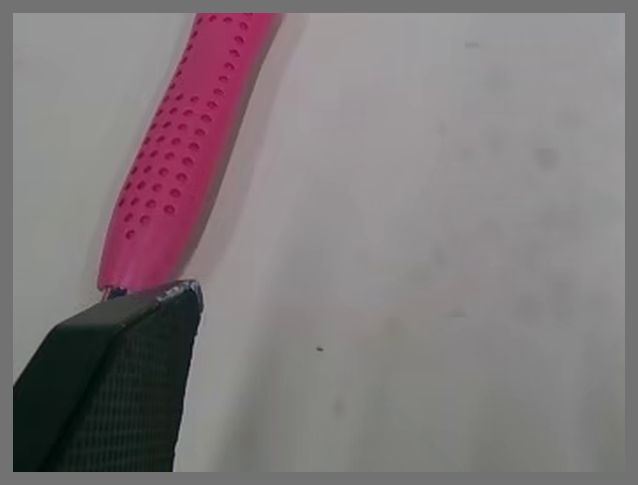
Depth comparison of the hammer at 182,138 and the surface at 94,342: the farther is the hammer at 182,138.
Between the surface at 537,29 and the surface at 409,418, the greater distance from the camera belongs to the surface at 537,29.
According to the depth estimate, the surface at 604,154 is 19.0 cm from the camera.
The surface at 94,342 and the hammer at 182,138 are 11.9 cm apart.
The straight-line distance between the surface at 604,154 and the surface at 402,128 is 5.8 cm.
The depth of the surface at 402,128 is 20.1 cm.
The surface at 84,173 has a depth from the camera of 20.9 cm.
